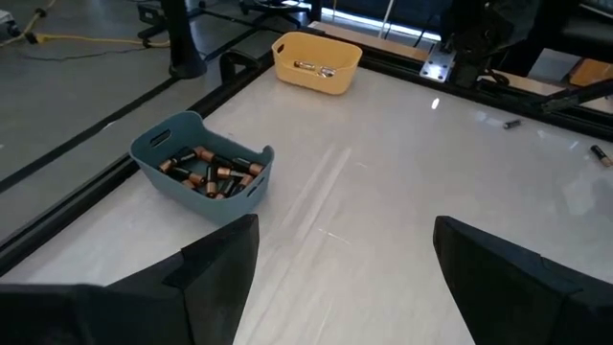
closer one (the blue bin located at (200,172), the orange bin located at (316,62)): blue bin
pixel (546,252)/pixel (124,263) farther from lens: pixel (546,252)
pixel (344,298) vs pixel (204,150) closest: pixel (344,298)
